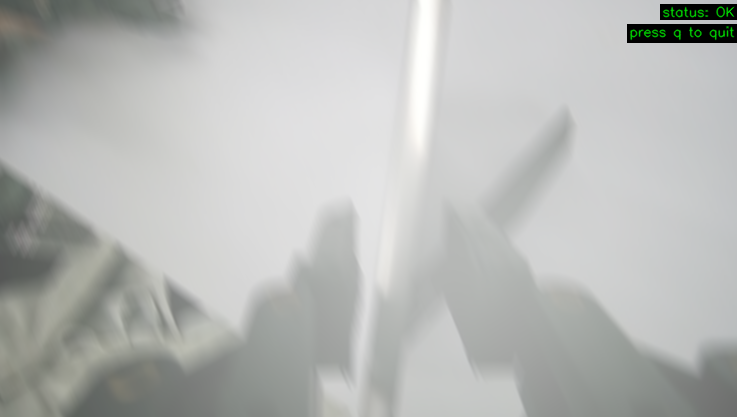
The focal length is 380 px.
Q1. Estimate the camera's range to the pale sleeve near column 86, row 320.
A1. 33.5 cm

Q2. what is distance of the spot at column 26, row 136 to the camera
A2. 31.5 cm

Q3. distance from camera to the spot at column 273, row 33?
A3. 25.5 cm

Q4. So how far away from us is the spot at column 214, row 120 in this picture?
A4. 26.5 cm

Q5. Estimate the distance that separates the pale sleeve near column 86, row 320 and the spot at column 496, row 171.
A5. 36.7 cm

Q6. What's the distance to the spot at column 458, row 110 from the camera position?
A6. 21.9 cm

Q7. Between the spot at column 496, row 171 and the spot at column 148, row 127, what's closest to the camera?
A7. the spot at column 496, row 171

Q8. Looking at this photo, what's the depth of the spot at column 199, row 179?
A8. 26.7 cm

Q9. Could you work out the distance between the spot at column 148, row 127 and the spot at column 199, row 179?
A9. 6.1 cm

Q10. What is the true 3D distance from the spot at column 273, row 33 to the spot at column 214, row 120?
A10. 7.2 cm

